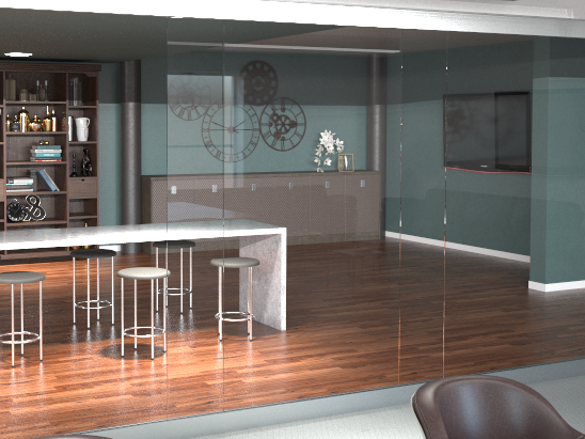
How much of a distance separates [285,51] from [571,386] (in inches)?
95.9

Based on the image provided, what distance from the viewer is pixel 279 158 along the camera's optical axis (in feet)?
14.5

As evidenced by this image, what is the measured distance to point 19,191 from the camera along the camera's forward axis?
9194 mm

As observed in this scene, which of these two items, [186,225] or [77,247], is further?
[77,247]

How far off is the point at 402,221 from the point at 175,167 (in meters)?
1.27

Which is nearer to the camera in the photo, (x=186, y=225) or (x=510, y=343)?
(x=186, y=225)

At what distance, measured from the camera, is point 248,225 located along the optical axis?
4362 mm

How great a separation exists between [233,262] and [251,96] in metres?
0.76

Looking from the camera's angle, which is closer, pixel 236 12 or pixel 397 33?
pixel 236 12

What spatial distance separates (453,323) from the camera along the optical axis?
503 cm

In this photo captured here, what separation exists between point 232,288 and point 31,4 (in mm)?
1550

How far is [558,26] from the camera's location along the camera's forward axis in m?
5.21

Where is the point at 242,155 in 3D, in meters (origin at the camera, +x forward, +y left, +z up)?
(4.31, 0.23, 0.29)

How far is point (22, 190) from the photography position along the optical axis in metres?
9.21

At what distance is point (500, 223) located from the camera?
5.14 m

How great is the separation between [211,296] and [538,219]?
1.98 m

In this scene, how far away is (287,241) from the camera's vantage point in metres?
4.48

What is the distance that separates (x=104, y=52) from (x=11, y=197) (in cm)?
206

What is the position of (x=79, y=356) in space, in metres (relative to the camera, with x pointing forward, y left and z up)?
(5.69, 1.29, -0.83)

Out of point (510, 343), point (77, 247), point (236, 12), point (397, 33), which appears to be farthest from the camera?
point (77, 247)

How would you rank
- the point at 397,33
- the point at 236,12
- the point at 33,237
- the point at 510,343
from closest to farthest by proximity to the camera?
the point at 236,12, the point at 397,33, the point at 510,343, the point at 33,237

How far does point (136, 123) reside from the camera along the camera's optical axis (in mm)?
9936

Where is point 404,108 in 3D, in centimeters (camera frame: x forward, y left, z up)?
(475, -55, 55)
